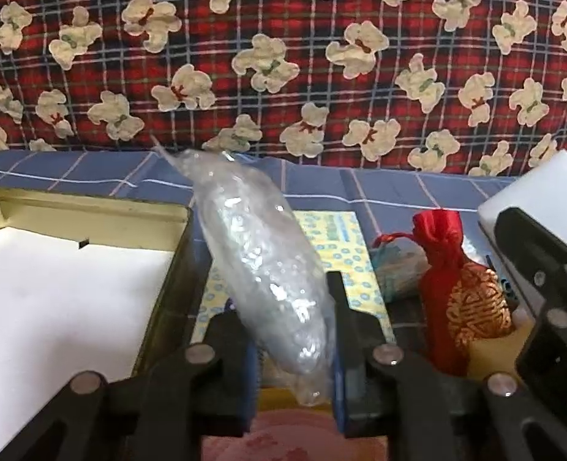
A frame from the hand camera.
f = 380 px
estimated depth of point (490, 38) (millimeters) ... 391
d(point (129, 51), the white floor seen at (9, 351)) (millimeters) ... 345
farther target (point (129, 51), the white floor seen at (9, 351)) ... point (129, 51)
point (532, 8) distance from lens (millimeters) ... 362
point (186, 222) depth (millimeters) ... 229
point (160, 314) z-depth (millimeters) ... 167
estimated 3D distance, point (564, 238) to point (186, 222) (millimeters) ... 204
point (564, 238) or point (4, 213) nearer camera ... point (564, 238)
